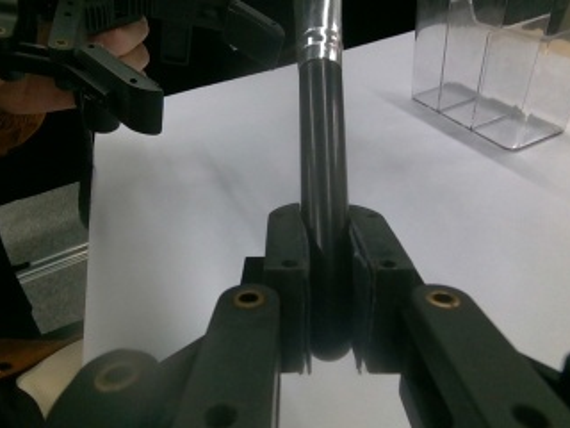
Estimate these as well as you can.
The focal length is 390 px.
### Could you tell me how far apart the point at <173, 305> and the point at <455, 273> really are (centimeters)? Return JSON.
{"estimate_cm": 16.4}

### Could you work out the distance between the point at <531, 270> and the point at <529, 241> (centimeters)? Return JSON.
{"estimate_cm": 2.3}

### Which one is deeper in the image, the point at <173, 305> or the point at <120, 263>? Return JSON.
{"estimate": "point at <120, 263>"}

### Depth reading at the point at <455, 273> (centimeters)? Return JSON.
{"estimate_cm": 21.7}

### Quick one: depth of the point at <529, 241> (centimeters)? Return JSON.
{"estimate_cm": 22.6}

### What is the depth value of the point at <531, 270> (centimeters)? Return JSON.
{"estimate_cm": 21.1}

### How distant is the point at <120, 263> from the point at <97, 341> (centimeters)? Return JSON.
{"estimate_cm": 6.2}

